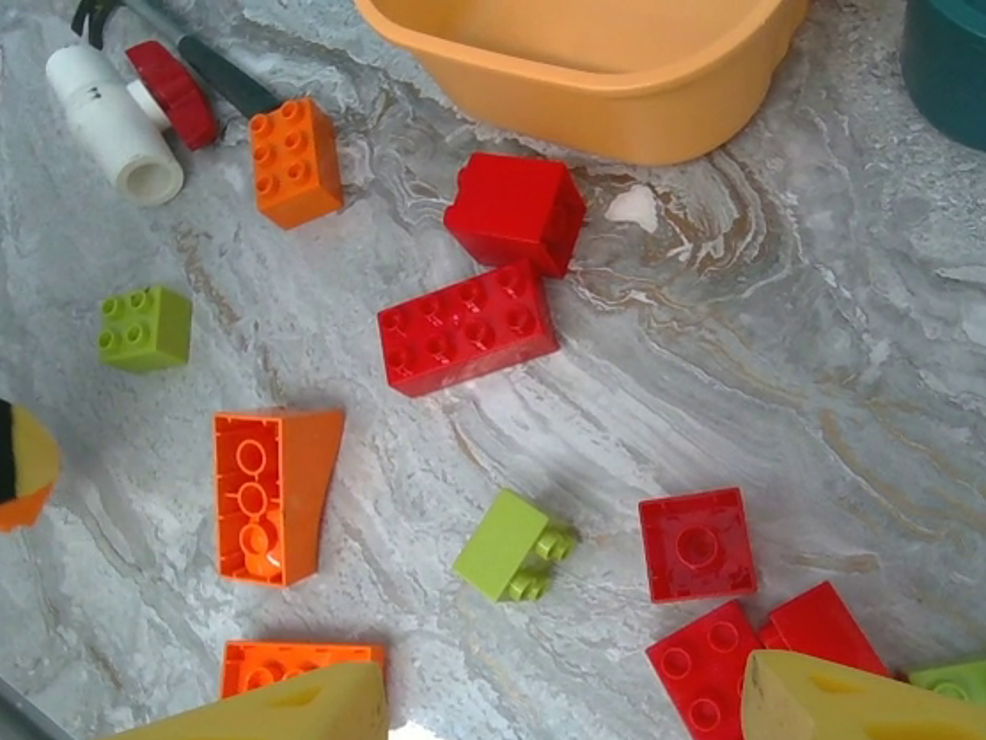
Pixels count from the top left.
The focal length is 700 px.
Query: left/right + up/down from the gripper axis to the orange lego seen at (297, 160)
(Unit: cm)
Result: left by 11.1 centimeters, then up by 4.9 centimeters
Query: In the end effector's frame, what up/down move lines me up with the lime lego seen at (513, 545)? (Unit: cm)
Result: down by 5.5 centimeters
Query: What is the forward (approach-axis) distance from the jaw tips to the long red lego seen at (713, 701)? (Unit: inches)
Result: 3.1 inches
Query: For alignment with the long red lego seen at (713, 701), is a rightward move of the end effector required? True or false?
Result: true
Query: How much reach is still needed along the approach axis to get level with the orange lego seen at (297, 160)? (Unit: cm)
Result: 24.6 centimeters
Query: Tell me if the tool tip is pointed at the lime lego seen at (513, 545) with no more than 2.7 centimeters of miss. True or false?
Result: false
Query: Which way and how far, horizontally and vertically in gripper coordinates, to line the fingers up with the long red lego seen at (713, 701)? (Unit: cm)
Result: right by 4.5 centimeters, then down by 8.7 centimeters
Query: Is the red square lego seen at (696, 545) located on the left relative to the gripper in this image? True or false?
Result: false
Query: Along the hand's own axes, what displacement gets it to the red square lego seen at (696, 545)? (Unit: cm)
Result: right by 4.2 centimeters, then down by 5.1 centimeters, then forward by 10.7 centimeters
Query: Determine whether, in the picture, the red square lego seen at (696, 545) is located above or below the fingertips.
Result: above
